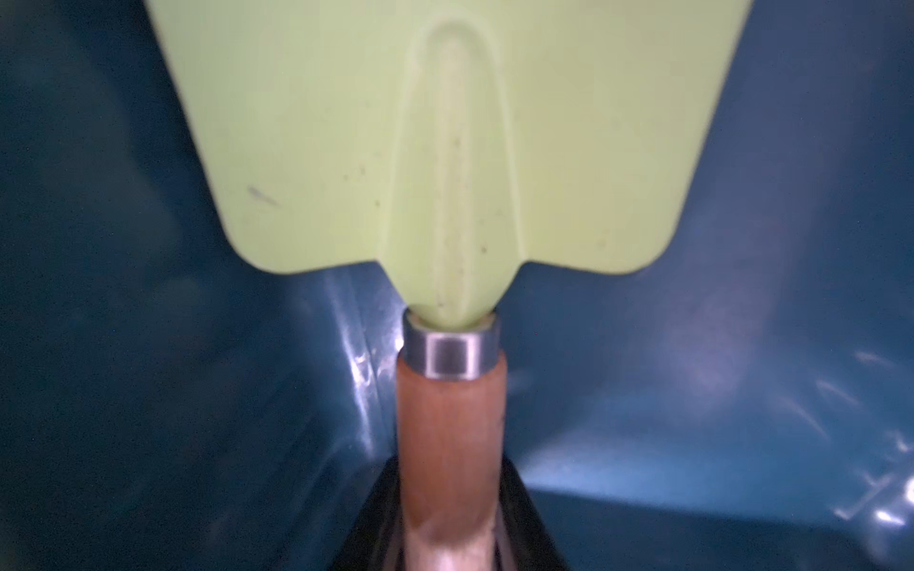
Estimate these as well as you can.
what correction lines the end effector up with the light green shovel near (445, 148)? horizontal and vertical
Answer in m. left 0.001 m / up 0.084 m
